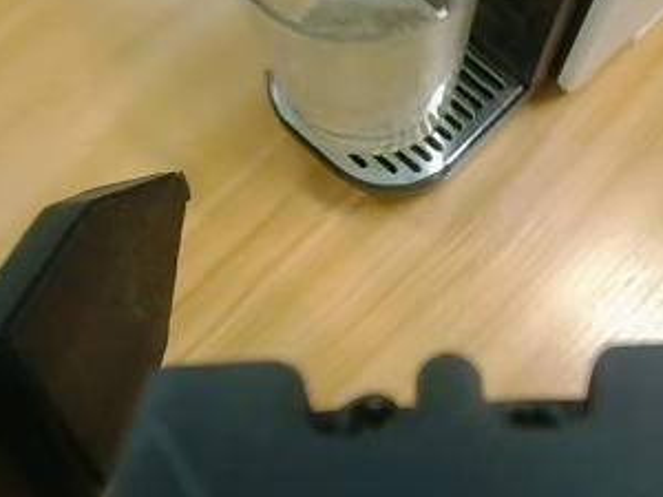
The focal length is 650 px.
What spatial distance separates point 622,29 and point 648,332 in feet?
0.387

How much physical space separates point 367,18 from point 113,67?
111mm

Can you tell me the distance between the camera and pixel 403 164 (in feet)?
0.781

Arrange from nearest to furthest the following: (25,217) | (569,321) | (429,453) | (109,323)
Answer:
(429,453)
(109,323)
(569,321)
(25,217)

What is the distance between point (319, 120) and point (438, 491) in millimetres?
183

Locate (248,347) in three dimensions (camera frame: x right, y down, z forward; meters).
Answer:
(-0.030, 0.036, 0.250)

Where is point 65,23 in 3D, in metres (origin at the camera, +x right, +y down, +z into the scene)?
(-0.112, -0.096, 0.295)

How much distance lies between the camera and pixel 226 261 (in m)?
0.260

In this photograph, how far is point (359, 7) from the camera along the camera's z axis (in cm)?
25.1

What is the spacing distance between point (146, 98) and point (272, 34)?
125 millimetres

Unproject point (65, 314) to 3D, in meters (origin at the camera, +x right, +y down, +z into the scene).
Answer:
(-0.033, 0.008, 0.089)

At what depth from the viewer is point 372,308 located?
9.84 inches

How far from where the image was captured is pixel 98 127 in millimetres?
280

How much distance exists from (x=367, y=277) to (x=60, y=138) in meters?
0.136

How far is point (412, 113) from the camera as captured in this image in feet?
0.703

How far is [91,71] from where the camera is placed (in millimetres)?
287

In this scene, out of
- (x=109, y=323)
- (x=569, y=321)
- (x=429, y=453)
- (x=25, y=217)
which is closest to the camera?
(x=429, y=453)

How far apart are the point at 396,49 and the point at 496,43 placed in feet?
0.285

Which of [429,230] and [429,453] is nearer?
[429,453]

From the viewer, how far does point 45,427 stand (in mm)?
86

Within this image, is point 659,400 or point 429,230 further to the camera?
point 429,230

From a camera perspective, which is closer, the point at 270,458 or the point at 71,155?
the point at 270,458

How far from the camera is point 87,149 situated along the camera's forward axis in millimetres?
277
